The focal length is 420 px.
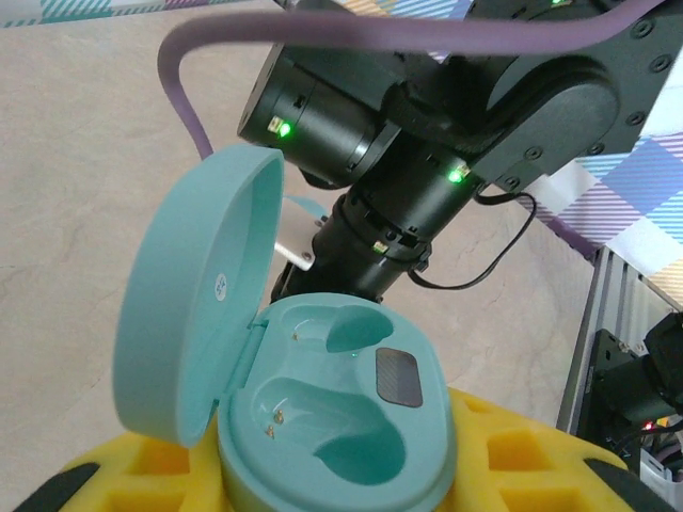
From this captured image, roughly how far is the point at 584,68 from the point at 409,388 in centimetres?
13.6

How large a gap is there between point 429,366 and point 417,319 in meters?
0.36

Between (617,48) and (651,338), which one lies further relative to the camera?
(651,338)

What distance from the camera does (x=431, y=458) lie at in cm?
6.3

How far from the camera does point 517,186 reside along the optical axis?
183mm

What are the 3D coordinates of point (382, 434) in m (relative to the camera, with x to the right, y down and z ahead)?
(0.008, 0.029, 0.068)

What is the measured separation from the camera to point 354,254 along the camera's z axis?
0.24m

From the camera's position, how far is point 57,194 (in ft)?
1.16

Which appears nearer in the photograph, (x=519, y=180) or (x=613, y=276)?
(x=519, y=180)

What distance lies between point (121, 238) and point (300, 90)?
0.827 feet

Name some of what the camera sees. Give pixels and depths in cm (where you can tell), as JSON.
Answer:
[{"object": "charging case", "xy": [342, 437], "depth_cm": 6.9}, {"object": "lid", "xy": [197, 299]}]

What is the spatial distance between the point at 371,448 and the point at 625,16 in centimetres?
15.3

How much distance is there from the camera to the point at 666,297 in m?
0.69

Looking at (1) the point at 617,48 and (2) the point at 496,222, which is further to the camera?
(2) the point at 496,222

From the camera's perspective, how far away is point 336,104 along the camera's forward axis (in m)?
0.18

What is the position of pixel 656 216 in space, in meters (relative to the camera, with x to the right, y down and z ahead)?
(0.500, -0.064, 0.645)

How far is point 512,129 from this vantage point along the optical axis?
0.16m

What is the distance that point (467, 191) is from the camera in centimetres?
21.1
